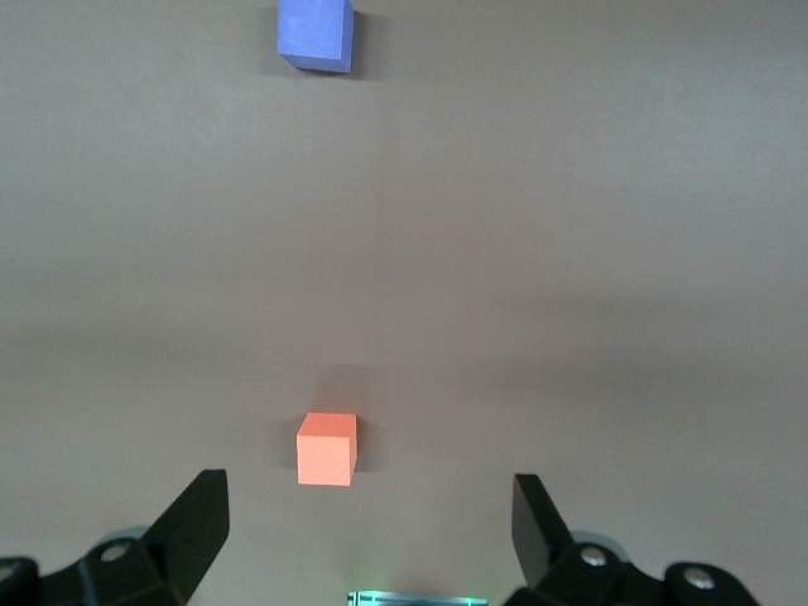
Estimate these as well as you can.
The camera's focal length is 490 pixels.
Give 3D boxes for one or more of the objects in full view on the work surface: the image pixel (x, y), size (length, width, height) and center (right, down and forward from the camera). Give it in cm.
orange cube: [326, 442], [6.7, 6.6, 5.9], [-8.8, 17.2, 58.5] cm

